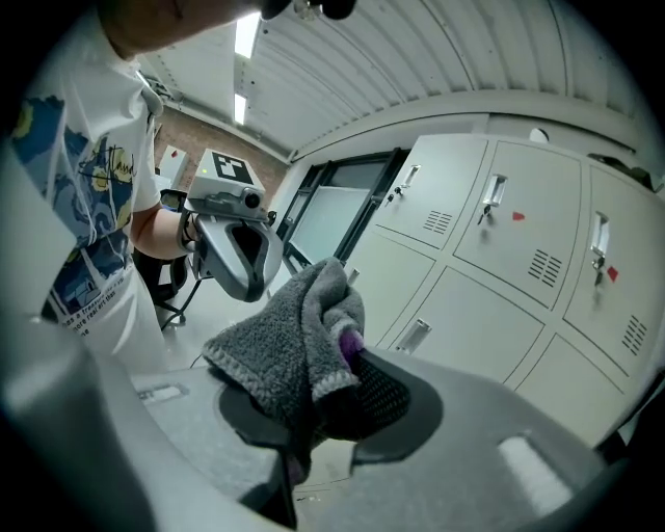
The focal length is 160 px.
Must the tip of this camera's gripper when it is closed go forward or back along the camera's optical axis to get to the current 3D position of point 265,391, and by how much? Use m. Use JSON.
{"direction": "back", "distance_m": 0.052}

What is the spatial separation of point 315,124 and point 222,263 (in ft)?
12.314

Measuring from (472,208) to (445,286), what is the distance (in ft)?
0.720

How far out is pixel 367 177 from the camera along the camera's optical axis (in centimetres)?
199.3

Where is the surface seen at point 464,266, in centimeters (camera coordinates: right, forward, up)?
(31.5, 30.9, -0.5)

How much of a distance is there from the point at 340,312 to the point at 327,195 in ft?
9.159

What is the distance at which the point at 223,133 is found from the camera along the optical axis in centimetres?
286.2

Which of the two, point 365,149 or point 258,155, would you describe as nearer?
point 365,149

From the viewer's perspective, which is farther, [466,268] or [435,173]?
[435,173]

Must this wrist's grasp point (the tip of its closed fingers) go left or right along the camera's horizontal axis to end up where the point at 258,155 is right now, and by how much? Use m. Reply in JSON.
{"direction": "left", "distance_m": 2.120}

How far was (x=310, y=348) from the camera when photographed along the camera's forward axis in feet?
0.247

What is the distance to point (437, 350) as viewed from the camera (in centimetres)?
30.0

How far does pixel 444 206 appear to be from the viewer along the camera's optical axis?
0.377 metres

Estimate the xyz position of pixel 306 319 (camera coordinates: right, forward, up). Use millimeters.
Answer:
(-16, 89, -32)

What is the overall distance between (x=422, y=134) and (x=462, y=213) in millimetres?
1630

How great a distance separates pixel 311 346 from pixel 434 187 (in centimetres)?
54.8

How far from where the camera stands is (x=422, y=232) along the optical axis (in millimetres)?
415

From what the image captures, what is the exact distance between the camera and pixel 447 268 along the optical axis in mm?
340

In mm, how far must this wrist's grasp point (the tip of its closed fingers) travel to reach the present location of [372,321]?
394

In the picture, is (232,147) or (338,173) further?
(232,147)

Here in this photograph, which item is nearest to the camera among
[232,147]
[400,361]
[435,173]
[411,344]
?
[400,361]

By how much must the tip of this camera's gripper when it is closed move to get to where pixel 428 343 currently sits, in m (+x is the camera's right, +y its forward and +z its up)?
(0.240, 0.216, -0.139)

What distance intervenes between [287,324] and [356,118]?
2853 millimetres

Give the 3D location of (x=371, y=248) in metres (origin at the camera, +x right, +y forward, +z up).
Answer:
(0.137, 0.541, 0.055)

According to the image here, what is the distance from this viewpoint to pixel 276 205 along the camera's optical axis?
366.5 cm

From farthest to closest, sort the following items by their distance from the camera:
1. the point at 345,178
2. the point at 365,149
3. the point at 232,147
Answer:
the point at 232,147, the point at 345,178, the point at 365,149

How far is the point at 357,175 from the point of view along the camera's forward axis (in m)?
2.172
